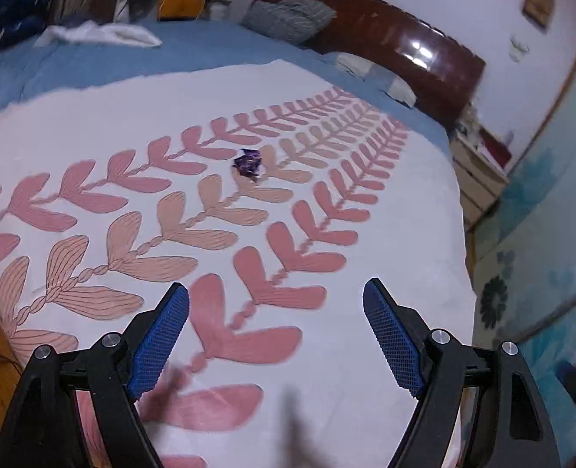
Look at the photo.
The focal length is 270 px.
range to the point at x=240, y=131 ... 48.0 cm.
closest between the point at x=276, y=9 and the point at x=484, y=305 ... The point at x=484, y=305.
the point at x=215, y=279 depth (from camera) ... 24.5 cm.
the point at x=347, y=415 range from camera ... 19.0 cm.
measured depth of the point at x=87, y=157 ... 28.5 cm.
